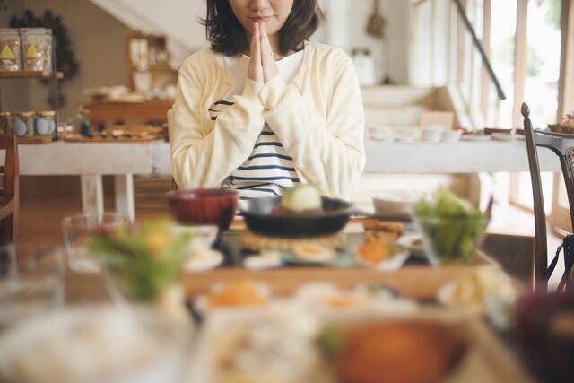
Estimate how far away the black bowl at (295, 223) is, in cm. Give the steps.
Edge pixels: (242, 215), (350, 215)
Real size ≈ 18.2 cm
Size in pixels = 350 - 242 = 108 px
Focal length ≈ 550 px
Depth = focal length * real size / size in pixels = 550 * 18.2 / 108 = 92.7 cm
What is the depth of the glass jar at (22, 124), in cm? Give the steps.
Edge pixels: (24, 111), (24, 136)
Real size ≈ 12.0 cm
Size in pixels = 136 - 111 = 25 px
Depth = focal length * real size / size in pixels = 550 * 12.0 / 25 = 264.0 cm
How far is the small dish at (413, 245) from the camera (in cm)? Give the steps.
Edge pixels: (399, 238), (426, 256)
Real size ≈ 5.9 cm
Size in pixels = sqrt((426 - 399)^2 + (256 - 238)^2) = 32 px
Depth = focal length * real size / size in pixels = 550 * 5.9 / 32 = 101.4 cm
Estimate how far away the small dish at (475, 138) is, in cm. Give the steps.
Edge pixels: (460, 138), (490, 138)
Real size ≈ 15.1 cm
Size in pixels = 490 - 460 = 30 px
Depth = focal length * real size / size in pixels = 550 * 15.1 / 30 = 276.8 cm
